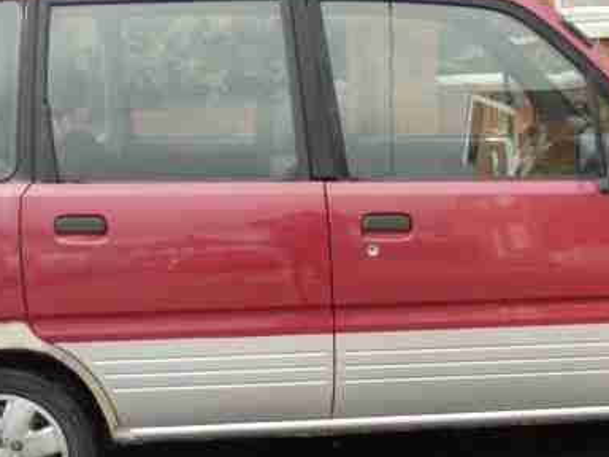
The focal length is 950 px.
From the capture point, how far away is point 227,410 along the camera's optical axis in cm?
325

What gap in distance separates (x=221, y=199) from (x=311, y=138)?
13.9 inches

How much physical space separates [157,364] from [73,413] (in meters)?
0.36

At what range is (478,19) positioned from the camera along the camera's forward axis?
316cm

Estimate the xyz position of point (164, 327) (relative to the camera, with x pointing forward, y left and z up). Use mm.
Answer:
(3150, 459, -326)

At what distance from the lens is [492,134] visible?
3227 mm

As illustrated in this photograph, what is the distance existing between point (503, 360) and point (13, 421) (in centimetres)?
167

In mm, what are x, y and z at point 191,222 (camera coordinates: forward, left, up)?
(3066, 360, 17)

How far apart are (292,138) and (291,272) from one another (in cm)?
44

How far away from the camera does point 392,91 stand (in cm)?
318

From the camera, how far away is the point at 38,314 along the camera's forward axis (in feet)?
10.3

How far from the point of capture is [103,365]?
10.4ft

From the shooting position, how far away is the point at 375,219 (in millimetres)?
3065

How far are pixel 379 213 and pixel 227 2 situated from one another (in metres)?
0.85

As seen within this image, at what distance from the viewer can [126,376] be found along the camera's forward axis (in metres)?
3.19

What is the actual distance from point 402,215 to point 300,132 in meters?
0.43

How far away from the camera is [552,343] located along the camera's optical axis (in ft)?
10.5

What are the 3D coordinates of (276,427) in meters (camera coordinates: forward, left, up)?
(3.28, 0.10, -0.69)
